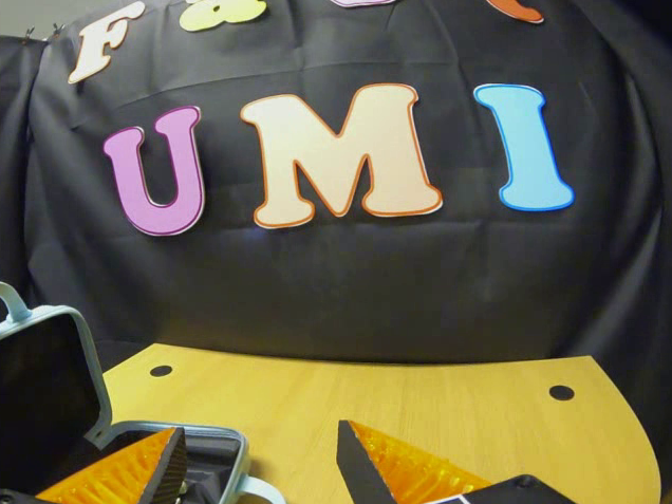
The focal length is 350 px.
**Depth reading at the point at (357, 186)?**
Approx. 71.6 cm

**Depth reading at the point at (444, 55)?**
Approx. 67.4 cm

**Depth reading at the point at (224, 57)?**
Approx. 70.8 cm

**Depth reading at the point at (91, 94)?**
Approx. 72.2 cm

